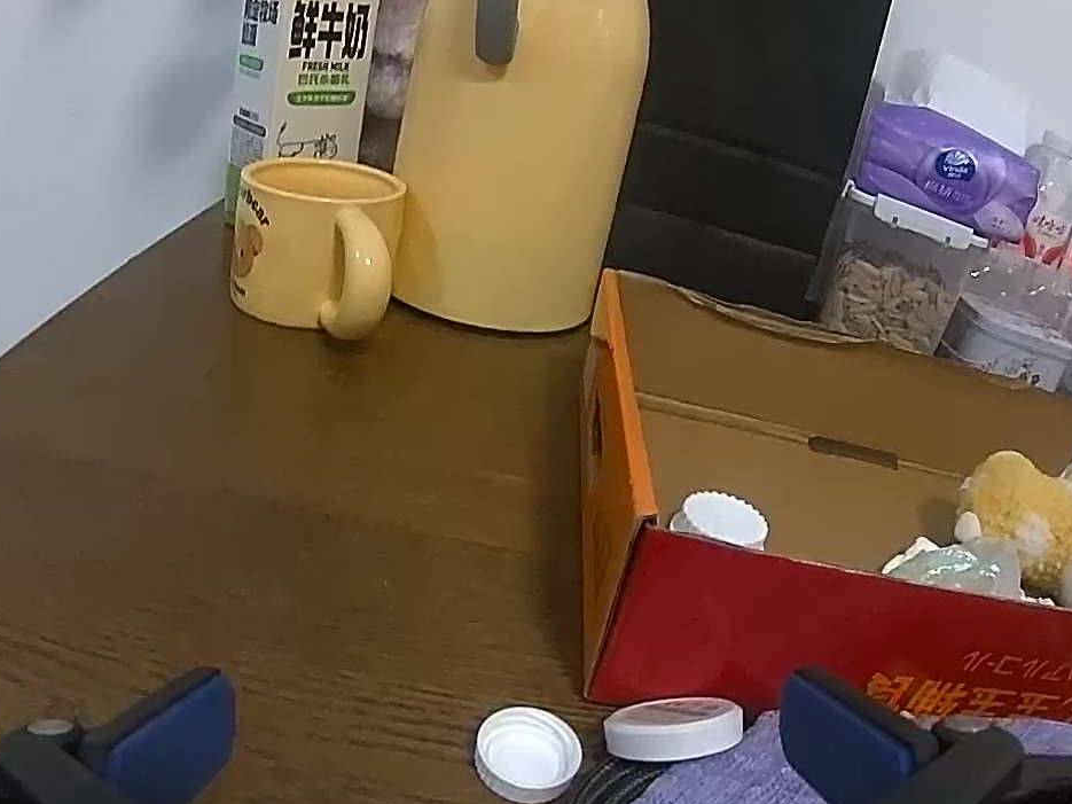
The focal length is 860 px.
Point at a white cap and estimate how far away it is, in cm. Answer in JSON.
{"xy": [527, 754], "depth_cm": 23.3}
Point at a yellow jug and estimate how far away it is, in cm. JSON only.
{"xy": [527, 157], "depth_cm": 44.9}
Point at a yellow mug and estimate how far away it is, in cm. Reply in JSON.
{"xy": [315, 243], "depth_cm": 42.9}
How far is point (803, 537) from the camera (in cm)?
37.7
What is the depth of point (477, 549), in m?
0.323
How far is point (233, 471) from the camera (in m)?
0.337
